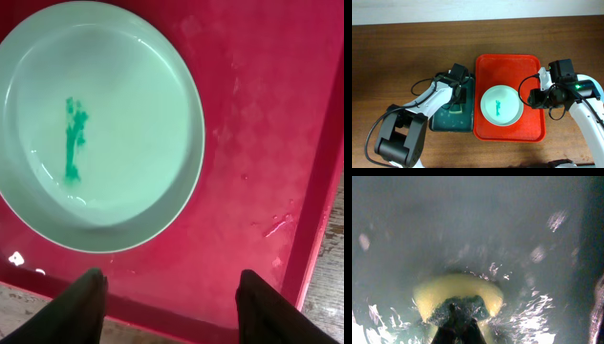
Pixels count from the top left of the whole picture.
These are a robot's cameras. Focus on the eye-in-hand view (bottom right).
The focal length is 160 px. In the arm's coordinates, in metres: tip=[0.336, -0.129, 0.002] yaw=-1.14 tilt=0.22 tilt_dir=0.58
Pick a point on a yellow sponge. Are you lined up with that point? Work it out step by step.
Yellow sponge: at (457, 292)
Where the gripper would land: (459, 318)
Offset right in the picture ≈ -0.001 m
Offset up in the picture ≈ 0.020 m
Picture right, in the arm's axes = (cos(yaw), sin(yaw)) = (cos(-1.14), sin(-1.14)) = (0.418, -0.909)
Picture up, in the arm's axes = (-sin(yaw), cos(yaw)) = (0.909, 0.418)
Move = offset right · picture right + offset up · picture up = -0.001 · (0.418, -0.909) + 0.020 · (0.909, 0.418) = (0.018, 0.009) m
Target = tip + move = (0.336, -0.129) + (0.018, 0.009) = (0.354, -0.120) m
Distance to move = √(0.018² + 0.009²) = 0.02012 m
Lined up (within 0.02 m)? 0.02012 ≥ 0.02, so no
